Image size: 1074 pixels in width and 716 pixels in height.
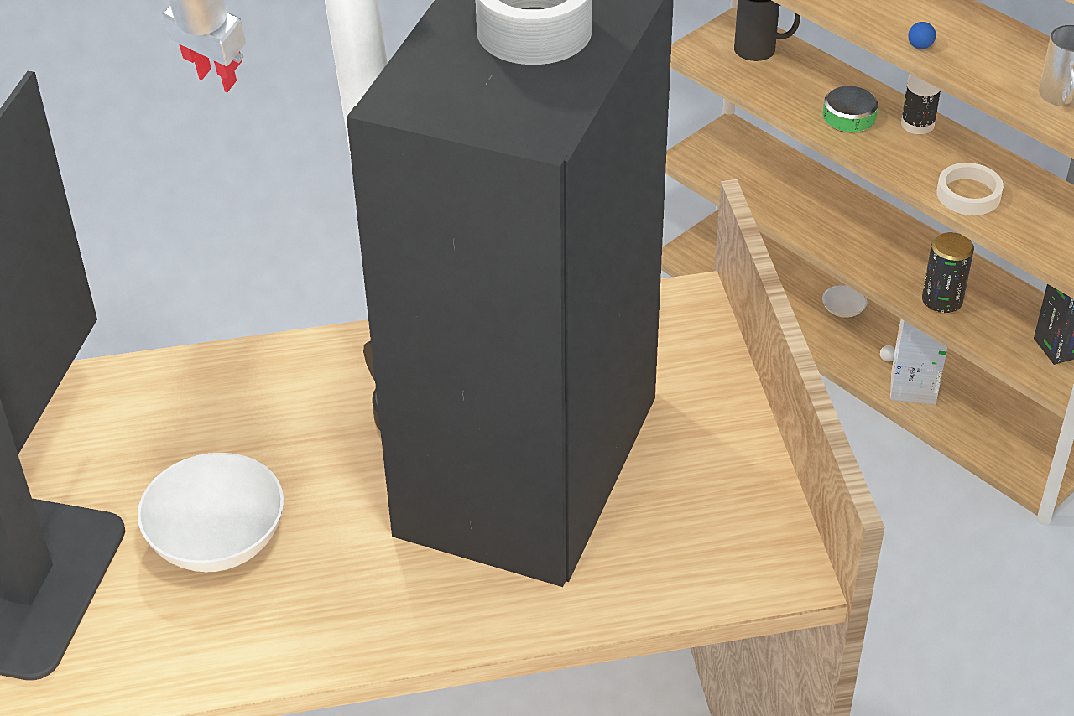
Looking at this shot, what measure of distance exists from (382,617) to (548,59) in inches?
24.31

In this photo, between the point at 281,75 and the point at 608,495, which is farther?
the point at 281,75

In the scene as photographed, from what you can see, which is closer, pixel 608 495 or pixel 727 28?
pixel 608 495

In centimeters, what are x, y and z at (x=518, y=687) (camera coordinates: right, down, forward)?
(-2.7, 49.2, 273.3)

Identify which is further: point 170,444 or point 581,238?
point 170,444

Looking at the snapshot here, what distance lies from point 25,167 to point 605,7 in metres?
0.586

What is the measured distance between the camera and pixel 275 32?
3.953 m

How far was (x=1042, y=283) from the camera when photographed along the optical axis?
10.988ft

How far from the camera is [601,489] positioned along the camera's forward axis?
1.942m

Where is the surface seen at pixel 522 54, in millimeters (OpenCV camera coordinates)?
(-13, -266, 1604)

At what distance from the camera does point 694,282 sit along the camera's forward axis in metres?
2.232

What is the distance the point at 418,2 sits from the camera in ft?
13.213

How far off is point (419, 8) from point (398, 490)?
2305 millimetres

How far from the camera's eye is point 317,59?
12.723 ft

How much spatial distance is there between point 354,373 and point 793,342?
515 millimetres

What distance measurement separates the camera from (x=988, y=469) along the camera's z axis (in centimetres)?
300.5

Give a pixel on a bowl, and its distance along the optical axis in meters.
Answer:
(211, 511), 1.974 meters

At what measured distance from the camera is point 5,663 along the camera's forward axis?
182.9 cm
